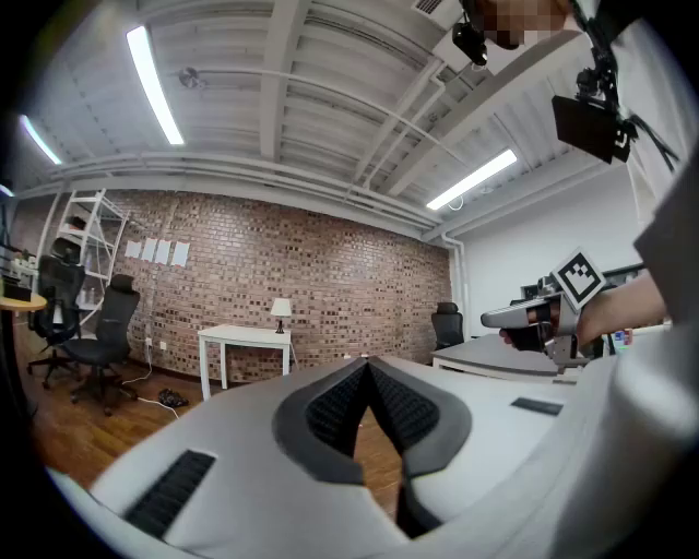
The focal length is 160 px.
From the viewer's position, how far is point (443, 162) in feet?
5.626

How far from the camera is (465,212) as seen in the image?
7.045ft

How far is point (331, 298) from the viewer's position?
2017mm

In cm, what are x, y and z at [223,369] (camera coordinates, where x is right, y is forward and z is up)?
(-142.3, 130.4, -99.8)

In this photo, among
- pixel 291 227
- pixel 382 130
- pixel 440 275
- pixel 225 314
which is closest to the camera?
pixel 382 130

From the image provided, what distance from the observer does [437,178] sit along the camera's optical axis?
6.606 ft

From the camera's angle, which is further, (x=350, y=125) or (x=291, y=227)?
(x=291, y=227)

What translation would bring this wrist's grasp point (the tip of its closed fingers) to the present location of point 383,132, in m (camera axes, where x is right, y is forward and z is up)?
(0.231, 1.138, 1.394)

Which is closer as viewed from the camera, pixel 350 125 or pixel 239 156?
pixel 350 125

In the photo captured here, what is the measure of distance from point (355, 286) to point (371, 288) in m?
0.247

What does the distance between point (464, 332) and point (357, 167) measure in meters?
2.977

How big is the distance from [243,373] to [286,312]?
925mm

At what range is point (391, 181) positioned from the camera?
199.5 centimetres

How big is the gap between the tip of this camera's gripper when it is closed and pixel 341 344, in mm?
2030

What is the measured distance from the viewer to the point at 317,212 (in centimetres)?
212.8

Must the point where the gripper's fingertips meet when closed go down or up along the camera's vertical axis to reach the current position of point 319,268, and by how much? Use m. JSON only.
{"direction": "up", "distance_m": 0.144}

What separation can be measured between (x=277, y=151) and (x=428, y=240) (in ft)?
8.648

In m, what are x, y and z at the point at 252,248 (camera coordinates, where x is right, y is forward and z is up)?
(-1.235, 1.721, 0.315)

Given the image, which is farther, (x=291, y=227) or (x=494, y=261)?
(x=494, y=261)

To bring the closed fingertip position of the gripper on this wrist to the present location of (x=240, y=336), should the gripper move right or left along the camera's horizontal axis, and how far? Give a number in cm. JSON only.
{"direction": "left", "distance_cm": 98.0}

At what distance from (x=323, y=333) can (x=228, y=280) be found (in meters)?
1.264

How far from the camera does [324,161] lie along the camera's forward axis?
1.855 m

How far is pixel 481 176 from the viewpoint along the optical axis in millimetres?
1225

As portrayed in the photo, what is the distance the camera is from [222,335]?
104.8 centimetres

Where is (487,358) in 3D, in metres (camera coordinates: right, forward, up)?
(0.754, 0.753, -0.489)

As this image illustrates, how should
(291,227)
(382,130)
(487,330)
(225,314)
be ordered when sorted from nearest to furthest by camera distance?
(382,130)
(225,314)
(291,227)
(487,330)

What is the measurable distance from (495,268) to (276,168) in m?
3.316
